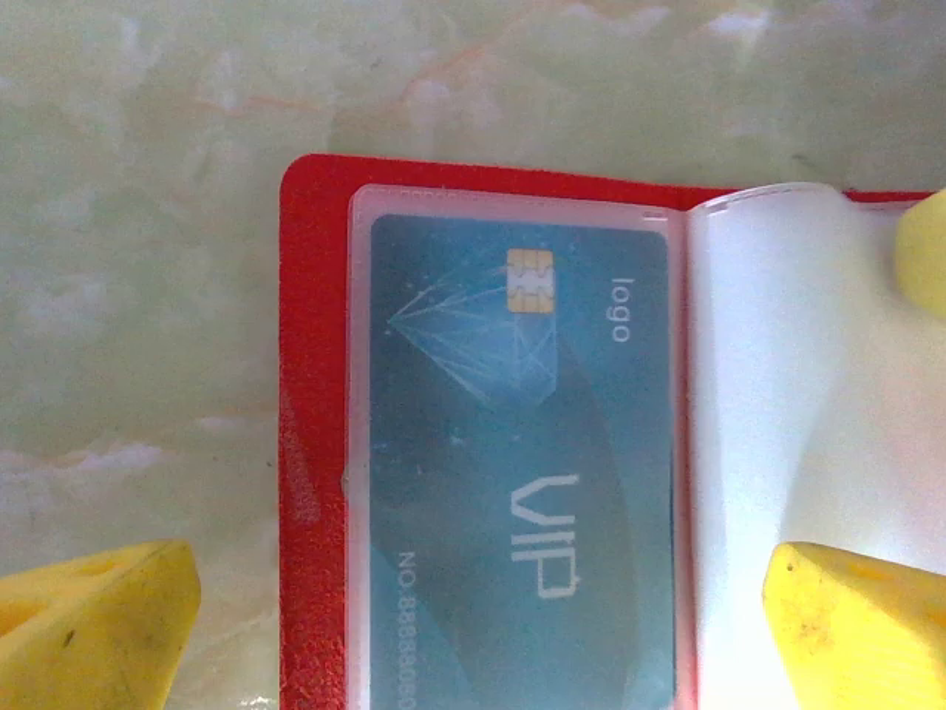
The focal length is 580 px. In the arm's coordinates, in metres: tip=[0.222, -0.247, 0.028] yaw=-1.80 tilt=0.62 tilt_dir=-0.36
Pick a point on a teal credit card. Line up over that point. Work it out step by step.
Teal credit card: at (521, 406)
Where the gripper would land: (478, 534)
Offset right in the image: about 0.006 m
Offset up in the image: about 0.021 m
Image right, in the arm's axes = (cos(yaw), sin(yaw)) = (cos(-1.80), sin(-1.80)) = (-0.227, -0.974)
Image up, in the arm's axes = (-sin(yaw), cos(yaw)) = (0.974, -0.227)
Move = offset right * image right + offset up * image up = 0.006 * (-0.227, -0.974) + 0.021 * (0.974, -0.227) = (0.019, -0.011) m
Target = tip + move = (0.222, -0.247) + (0.019, -0.011) = (0.241, -0.258) m
Distance to move = sqrt(0.019^2 + (-0.011)^2) = 0.022 m
Lined up before the move (within 0.02 m)? 0.022 >= 0.02, so no
